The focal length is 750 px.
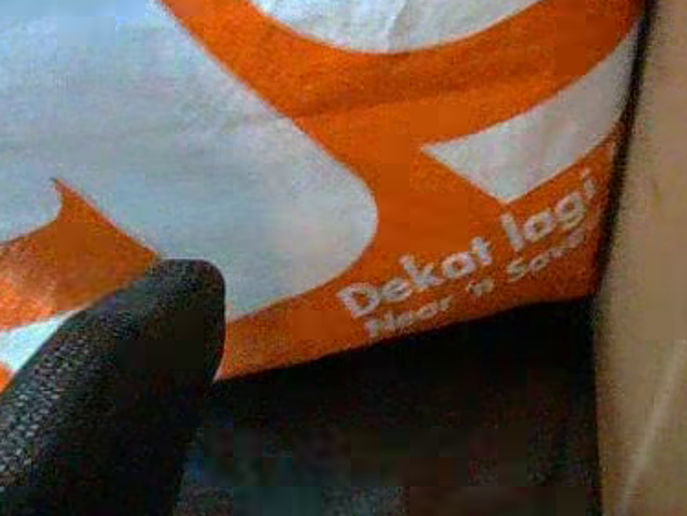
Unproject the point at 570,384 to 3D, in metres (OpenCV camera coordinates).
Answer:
(0.094, 0.052, 0.304)

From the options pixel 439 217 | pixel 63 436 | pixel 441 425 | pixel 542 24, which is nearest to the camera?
pixel 63 436

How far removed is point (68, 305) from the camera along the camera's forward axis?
0.259m

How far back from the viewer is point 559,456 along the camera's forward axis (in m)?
0.286

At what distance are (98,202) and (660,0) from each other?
0.571 ft

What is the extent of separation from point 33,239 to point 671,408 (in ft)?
0.636

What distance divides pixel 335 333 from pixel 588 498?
11.3 cm

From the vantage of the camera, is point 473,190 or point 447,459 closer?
point 473,190

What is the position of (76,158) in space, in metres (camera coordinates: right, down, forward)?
(-0.076, -0.029, 0.218)

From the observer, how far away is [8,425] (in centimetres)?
6.6

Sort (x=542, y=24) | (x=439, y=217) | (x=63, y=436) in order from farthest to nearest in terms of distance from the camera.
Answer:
1. (x=439, y=217)
2. (x=542, y=24)
3. (x=63, y=436)

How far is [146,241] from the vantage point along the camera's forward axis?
24.0 centimetres

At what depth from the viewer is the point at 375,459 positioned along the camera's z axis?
0.968 ft

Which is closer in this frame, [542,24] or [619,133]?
[542,24]

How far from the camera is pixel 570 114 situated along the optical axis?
22.6 centimetres

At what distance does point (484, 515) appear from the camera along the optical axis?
27.6 centimetres

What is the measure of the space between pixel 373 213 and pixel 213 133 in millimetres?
57

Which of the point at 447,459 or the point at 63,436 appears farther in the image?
the point at 447,459

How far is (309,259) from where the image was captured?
25.1 centimetres

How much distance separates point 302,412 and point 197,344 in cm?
22.6

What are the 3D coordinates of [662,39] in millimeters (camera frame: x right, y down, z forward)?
(89, -61, 198)

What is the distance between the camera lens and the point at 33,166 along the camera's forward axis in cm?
22.0

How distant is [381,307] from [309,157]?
0.251 feet
